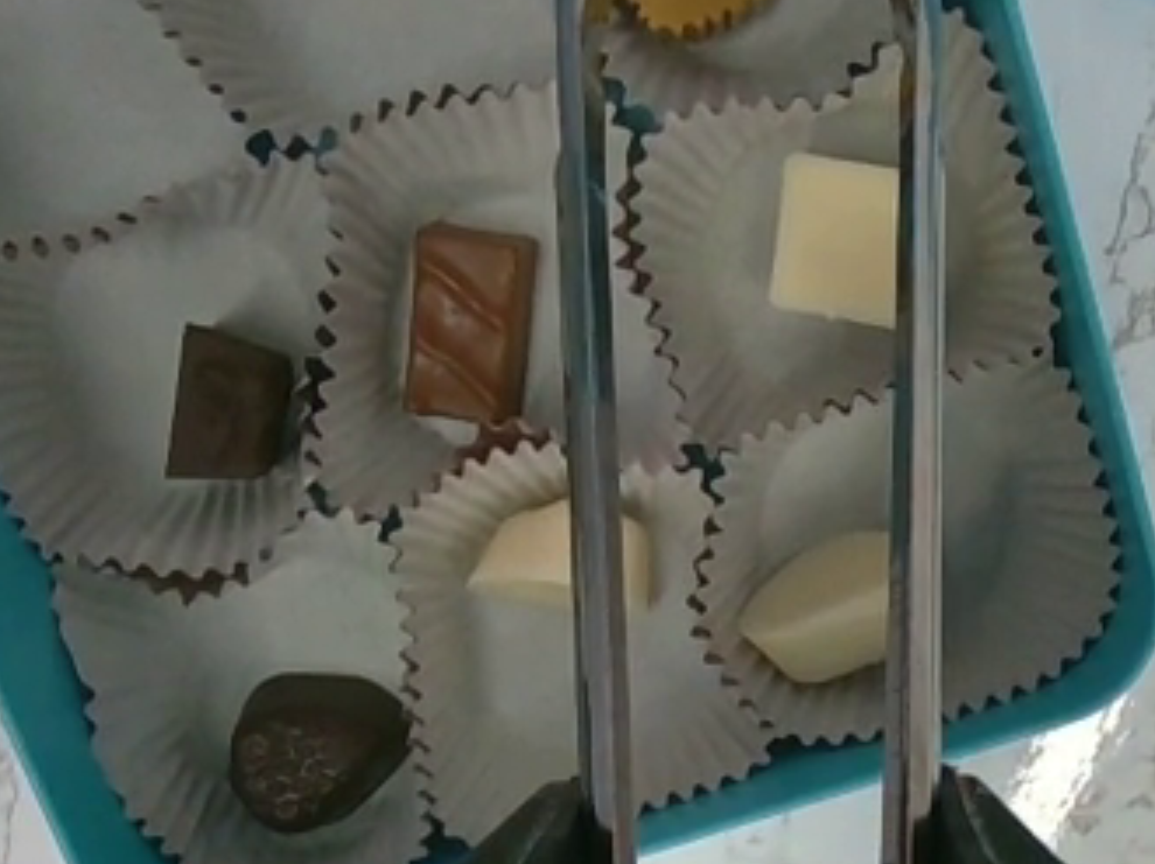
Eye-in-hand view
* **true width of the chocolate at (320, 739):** 3.2cm
